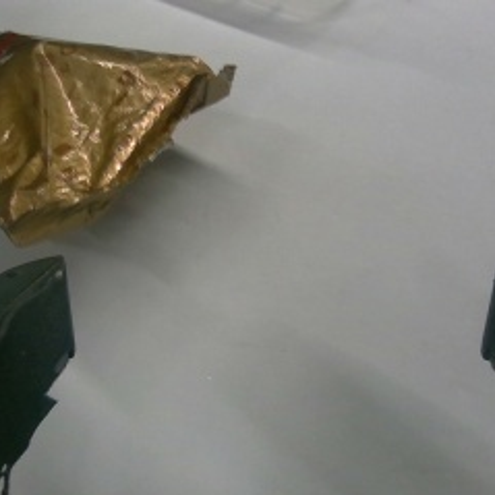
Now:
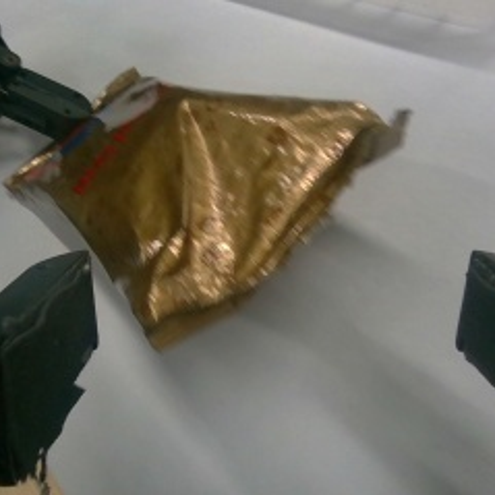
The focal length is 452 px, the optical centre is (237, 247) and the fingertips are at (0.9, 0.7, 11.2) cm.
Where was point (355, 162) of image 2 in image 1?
[191, 101]
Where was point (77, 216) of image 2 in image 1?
out of view
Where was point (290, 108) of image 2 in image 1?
[138, 57]
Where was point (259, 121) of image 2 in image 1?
[110, 65]
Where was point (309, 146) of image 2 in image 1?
[154, 87]
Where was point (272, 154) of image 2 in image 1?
[122, 93]
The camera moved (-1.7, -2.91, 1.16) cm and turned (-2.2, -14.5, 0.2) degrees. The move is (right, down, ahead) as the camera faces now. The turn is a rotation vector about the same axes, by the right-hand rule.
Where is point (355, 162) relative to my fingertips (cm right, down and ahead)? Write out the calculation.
Same point in image 1: (191, 101)
Lens distortion: small
With the camera's turn undone = (191, 101) rotated by (2.2, 14.5, -0.2) degrees = (306, 80)
Parallax in y = 80 - 162 = -82 px
Pixels from centre = 80 - 247 = -167 px
Depth = (focal length × move down - pixels from centre × move ahead) / parallax = (452 × (-2.91) - (-167) × 1.16) / (-82) = (-1315.32 - (-193.72)) / (-82) = -1121.6 / (-82) = 13.7 cm
Right of the camera = (x - centre x) × depth / focal length = (355 - 237) × 13.7 / 452 = 3.6 cm
Down from the camera = (y - centre y) × depth / focal length = (162 - 247) × 13.7 / 452 = -2.6 cm
From the fingertips = (right, down, depth) - fingertips = (3.6, -2.6, 13.7) - (0.9, 0.7, 11.2) = (2.7, -3.3, 2.5) cm
Between the fingers? no
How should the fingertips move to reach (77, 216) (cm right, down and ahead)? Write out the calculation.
Same point in image 1: out of view, so can't triangulate
Depth ≈ 16.4 cm
Right of the camera = (x - centre x) × depth / focal length = (77 - 237) × 16.4 / 452 = -5.8 cm
Down from the camera = (y - centre y) × depth / focal length = (216 - 247) × 16.4 / 452 = -1.1 cm
From the fingertips = (right, down, depth) - fingertips = (-5.8, -1.1, 16.4) - (0.9, 0.7, 11.2) = (-6.7, -1.8, 5.2) cm
Between the fingers? no
